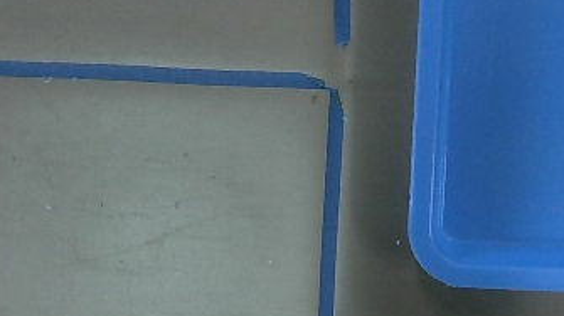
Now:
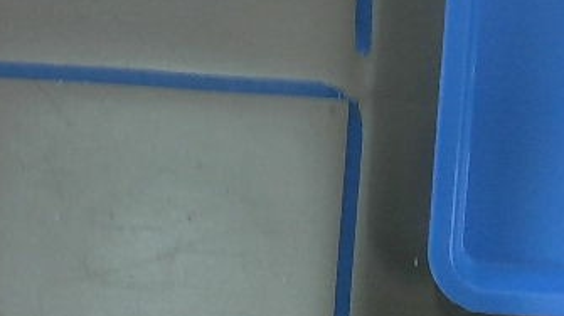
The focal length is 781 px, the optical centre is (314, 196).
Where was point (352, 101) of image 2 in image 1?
[333, 90]
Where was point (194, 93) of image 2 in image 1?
[179, 83]
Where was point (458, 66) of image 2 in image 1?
[432, 51]
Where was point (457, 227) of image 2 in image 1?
[436, 208]
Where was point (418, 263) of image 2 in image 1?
[400, 242]
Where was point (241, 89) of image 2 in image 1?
[225, 79]
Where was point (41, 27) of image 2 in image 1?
[30, 23]
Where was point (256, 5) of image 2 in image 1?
out of view
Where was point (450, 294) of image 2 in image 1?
[430, 272]
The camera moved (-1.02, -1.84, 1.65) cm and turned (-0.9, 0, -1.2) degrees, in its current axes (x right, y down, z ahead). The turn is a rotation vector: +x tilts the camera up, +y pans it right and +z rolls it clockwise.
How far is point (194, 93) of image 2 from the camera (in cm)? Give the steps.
In image 1: (179, 83)
Lens distortion: small
With the camera's turn undone = (179, 83) rotated by (0.9, 0, 1.2) degrees = (181, 68)
Disparity in y = 68 - 93 = -25 px
Pixels from centre = 68 - 196 = -128 px
Depth = (focal length × move down - pixels from centre × move ahead) / disparity = (781 × (-1.84) - (-128) × 1.65) / (-25) = (-1437.04 - (-211.2)) / (-25) = -1225.84 / (-25) = 49.0 cm
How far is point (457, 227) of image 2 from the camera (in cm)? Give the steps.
In image 1: (436, 208)
Lens distortion: small
With the camera's turn undone = (436, 208) rotated by (0.9, 0, 1.2) degrees = (436, 198)
Disparity in y = 198 - 227 = -29 px
Pixels from centre = 198 - 196 = 2 px
Depth = (focal length × move down - pixels from centre × move ahead) / disparity = (781 × (-1.84) - 2 × 1.65) / (-29) = (-1437.04 - 3.3) / (-29) = -1440.34 / (-29) = 49.7 cm
